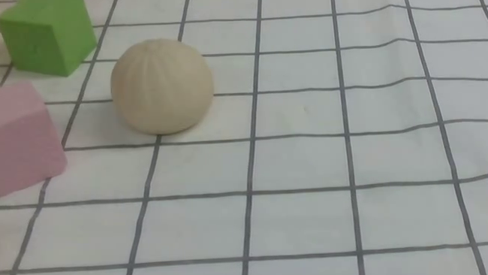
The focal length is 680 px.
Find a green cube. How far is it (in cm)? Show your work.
Position in the image: (46, 31)
Opposite edges: (8, 48), (89, 18)
Apparent size = √((89 − 8)² + (48 − 18)²) = 86 px
Real size ≈ 4.8 cm
Depth = focal length × real size / apparent size = 680 × 4.8 / 86 = 38.0 cm
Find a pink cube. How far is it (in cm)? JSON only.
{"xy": [3, 116], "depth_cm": 30.4}
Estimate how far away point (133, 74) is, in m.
0.329
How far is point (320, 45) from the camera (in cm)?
40.6
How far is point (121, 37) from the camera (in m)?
0.421
